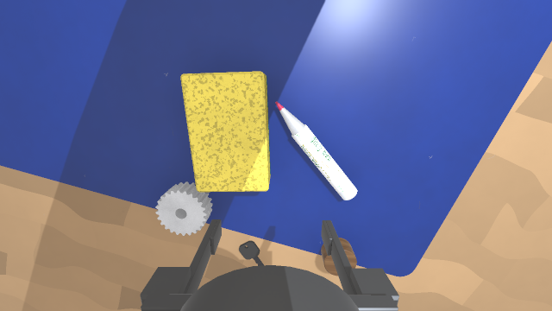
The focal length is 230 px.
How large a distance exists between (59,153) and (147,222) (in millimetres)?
122

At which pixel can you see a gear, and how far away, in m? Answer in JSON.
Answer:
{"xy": [187, 201], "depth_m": 0.239}

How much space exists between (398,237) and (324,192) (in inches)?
4.25

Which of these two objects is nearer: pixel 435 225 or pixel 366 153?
pixel 366 153

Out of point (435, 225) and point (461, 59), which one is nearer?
point (461, 59)

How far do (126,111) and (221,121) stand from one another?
0.116m

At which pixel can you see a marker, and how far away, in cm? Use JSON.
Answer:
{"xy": [318, 155], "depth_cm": 22.4}

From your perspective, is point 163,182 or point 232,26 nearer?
point 232,26

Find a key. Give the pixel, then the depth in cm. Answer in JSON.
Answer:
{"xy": [250, 251], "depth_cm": 27.9}

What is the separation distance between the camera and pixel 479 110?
0.225 meters

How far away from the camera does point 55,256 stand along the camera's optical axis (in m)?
0.295

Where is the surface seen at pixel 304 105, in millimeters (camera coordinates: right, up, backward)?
(29, 50, -229)

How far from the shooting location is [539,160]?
0.238 m

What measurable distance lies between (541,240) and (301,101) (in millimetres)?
328

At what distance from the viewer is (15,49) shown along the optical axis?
0.731ft

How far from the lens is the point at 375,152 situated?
0.241 metres

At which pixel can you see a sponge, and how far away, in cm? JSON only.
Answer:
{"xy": [228, 130], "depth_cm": 20.1}

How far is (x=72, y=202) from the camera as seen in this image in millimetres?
271

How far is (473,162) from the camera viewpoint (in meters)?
0.240

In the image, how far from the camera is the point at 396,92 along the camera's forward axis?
0.731 ft

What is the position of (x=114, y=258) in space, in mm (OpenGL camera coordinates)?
(-211, -134, -293)
